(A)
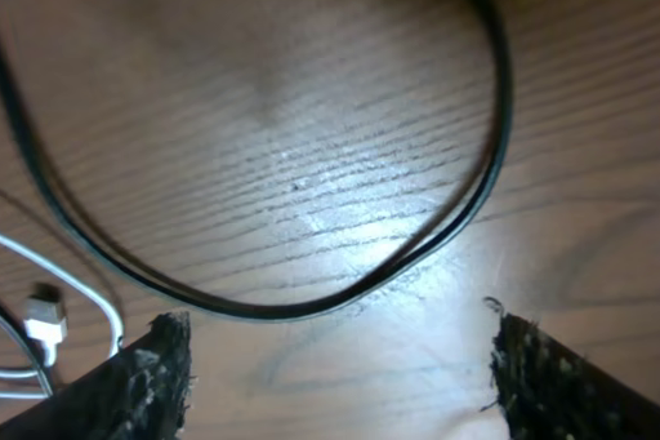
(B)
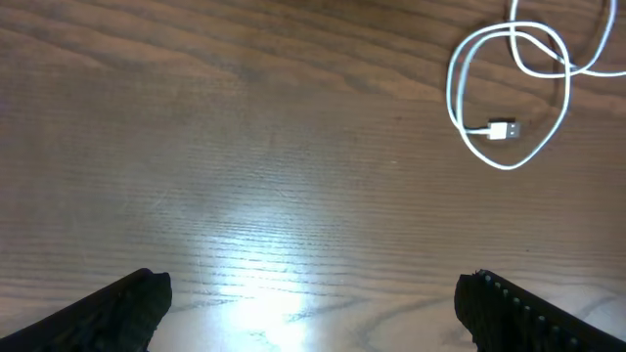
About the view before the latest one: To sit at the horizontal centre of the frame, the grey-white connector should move right.
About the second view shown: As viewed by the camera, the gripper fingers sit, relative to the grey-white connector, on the left.
